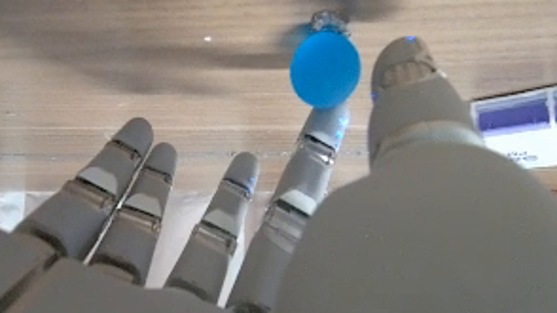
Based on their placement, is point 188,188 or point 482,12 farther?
point 188,188

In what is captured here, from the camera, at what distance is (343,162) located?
0.396m

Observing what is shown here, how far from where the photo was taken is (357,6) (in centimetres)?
14.2

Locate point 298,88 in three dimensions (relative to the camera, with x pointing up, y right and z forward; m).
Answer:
(0.022, 0.006, 0.155)

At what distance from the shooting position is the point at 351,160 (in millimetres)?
397

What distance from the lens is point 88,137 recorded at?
285mm

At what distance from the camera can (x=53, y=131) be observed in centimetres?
26.7

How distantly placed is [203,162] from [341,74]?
24.9 centimetres

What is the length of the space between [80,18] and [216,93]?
0.084 meters

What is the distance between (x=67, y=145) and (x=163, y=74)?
0.165 m

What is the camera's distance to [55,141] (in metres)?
0.292

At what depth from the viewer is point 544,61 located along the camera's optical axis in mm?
196

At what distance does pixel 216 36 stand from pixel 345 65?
0.046 metres

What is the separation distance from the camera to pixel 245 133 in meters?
0.291

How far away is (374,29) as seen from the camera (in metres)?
0.158

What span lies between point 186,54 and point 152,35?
0.019 meters

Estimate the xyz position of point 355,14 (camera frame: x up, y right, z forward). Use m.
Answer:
(0.042, 0.024, 0.147)

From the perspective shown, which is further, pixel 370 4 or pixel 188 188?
pixel 188 188

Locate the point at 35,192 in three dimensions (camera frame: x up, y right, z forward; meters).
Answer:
(-0.049, -0.364, 0.579)

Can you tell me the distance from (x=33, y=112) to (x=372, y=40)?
0.605 ft
